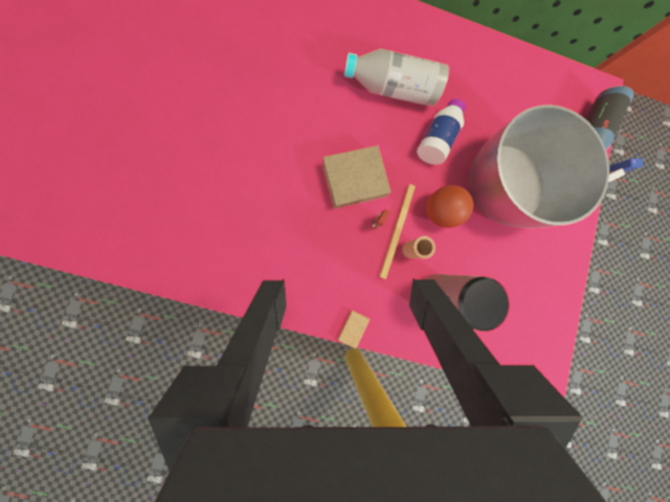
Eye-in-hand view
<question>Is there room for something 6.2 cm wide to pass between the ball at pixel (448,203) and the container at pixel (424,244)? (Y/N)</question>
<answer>N</answer>
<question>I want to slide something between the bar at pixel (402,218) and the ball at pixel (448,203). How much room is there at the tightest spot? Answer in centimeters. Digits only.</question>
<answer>2.6</answer>
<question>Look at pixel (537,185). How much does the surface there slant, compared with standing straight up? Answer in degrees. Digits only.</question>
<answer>88</answer>
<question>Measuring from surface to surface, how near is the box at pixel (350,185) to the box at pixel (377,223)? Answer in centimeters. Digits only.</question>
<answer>2.6</answer>
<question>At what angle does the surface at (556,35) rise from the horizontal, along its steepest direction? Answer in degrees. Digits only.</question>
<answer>90</answer>
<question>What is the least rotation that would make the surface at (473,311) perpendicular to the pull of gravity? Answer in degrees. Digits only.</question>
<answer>0</answer>
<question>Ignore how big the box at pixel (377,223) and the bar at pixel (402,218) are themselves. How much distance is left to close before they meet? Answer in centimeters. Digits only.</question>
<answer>2.7</answer>
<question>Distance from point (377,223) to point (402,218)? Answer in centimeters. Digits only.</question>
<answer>6.1</answer>
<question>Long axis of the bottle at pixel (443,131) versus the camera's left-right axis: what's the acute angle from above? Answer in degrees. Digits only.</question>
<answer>62</answer>
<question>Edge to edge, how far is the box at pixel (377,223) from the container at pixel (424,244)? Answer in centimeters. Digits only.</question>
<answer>5.3</answer>
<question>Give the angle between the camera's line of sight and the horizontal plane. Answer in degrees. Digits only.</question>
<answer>83</answer>
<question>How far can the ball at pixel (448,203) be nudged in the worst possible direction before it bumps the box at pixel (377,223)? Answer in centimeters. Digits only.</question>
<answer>6.7</answer>
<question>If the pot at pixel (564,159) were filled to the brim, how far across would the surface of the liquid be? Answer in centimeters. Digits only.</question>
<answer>16.7</answer>
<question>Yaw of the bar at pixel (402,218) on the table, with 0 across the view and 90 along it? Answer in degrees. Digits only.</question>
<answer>71</answer>
